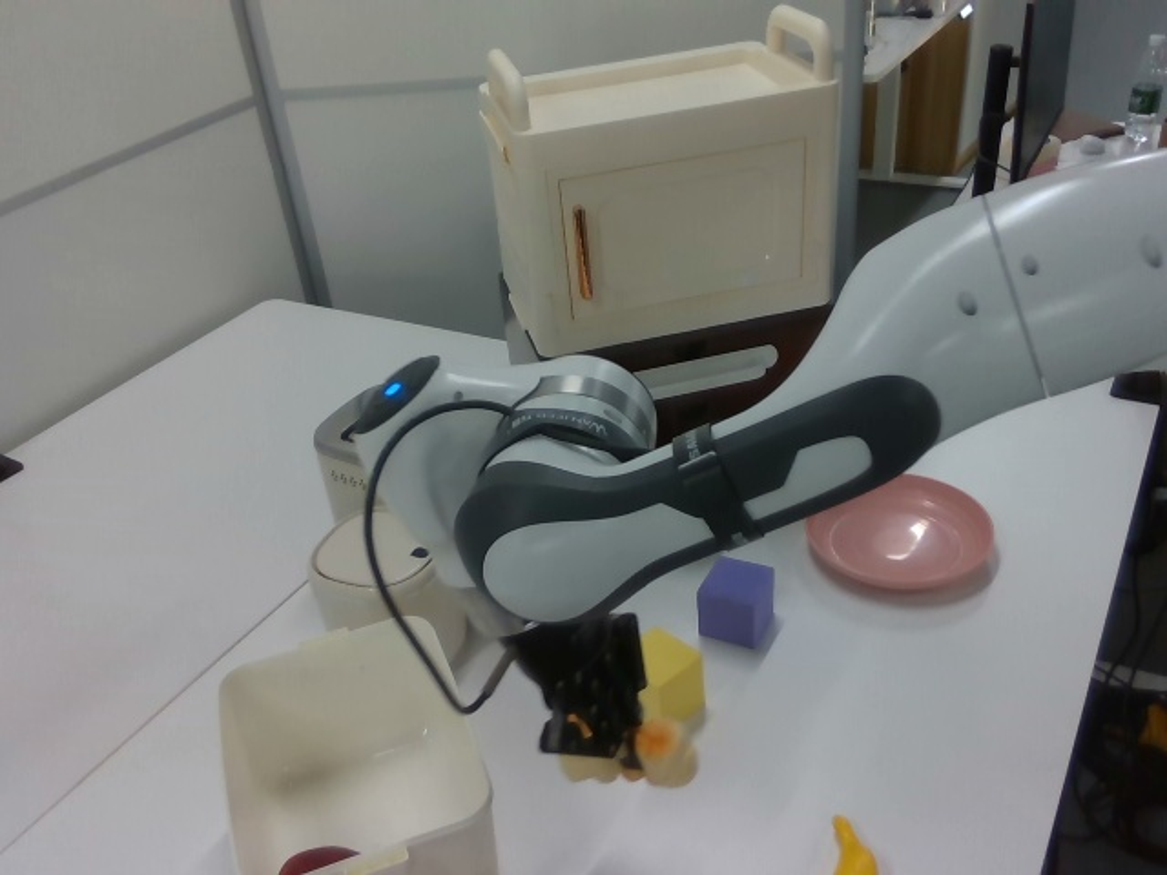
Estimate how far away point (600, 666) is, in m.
0.79
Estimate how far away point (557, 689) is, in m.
0.76
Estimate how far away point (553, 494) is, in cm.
56.1
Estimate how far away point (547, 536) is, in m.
0.56
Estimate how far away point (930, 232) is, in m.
0.56
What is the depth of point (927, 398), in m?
0.53
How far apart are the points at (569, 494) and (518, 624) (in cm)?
18.3
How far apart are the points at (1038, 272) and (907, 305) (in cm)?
6.1
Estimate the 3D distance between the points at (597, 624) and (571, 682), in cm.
4.8
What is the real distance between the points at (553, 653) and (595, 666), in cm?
6.2
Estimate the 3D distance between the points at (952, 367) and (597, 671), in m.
0.36
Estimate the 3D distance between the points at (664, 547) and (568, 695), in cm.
23.5
